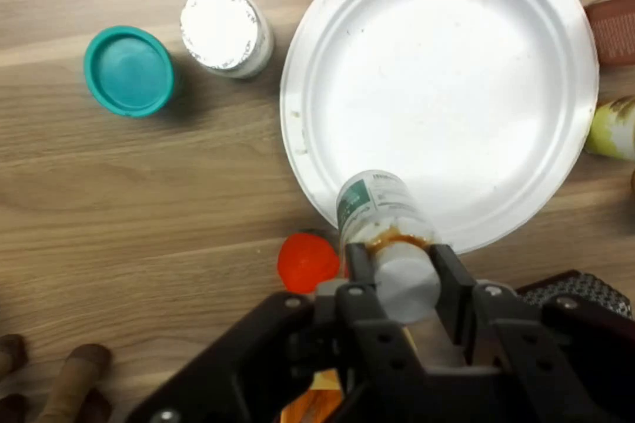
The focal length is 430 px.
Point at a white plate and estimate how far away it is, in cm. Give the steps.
Position in the image: (443, 111)
Edges: (280, 126), (590, 126)
Size in pixels = 590 - 280 = 310 px
Real size ~ 21.9 cm
Depth = focal length * real size / size in pixels = 430 * 21.9 / 310 = 30.4 cm
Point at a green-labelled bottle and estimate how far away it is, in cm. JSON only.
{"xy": [375, 202], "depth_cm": 18.8}
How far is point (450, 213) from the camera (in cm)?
32.7
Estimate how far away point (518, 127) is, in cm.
32.0
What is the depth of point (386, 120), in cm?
31.6
